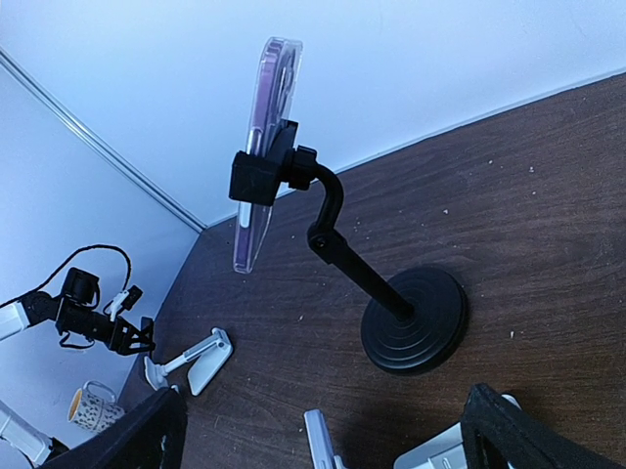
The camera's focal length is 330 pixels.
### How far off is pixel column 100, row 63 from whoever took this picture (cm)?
It's roughly 58.2 centimetres from the lens.

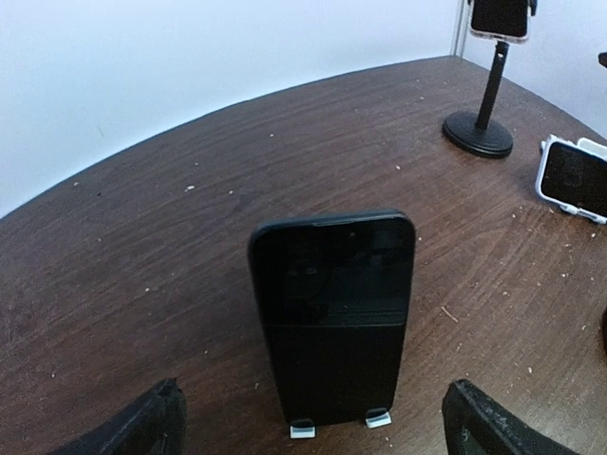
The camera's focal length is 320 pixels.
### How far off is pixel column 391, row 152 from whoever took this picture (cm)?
It's roughly 39.4 centimetres from the lens.

